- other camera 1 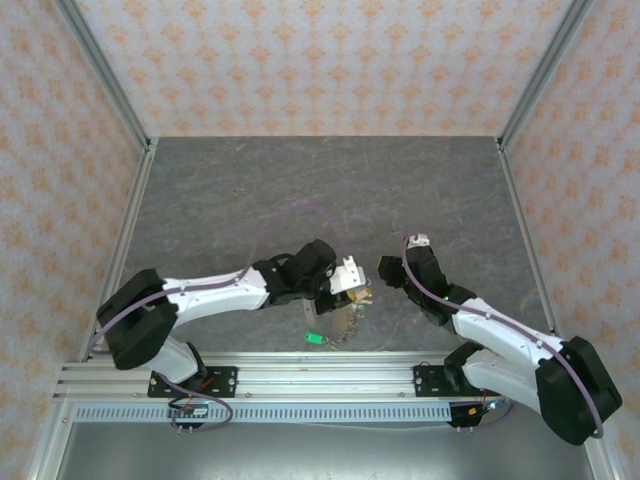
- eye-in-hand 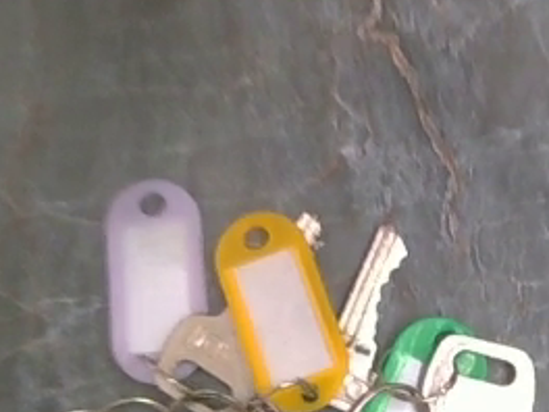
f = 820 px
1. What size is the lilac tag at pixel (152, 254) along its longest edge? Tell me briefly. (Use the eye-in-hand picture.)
42 mm end to end.
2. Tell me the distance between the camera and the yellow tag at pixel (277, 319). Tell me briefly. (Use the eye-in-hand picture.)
It's roughly 186 mm from the lens.
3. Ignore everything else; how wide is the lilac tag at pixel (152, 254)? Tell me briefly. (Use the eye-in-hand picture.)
It measures about 24 mm.
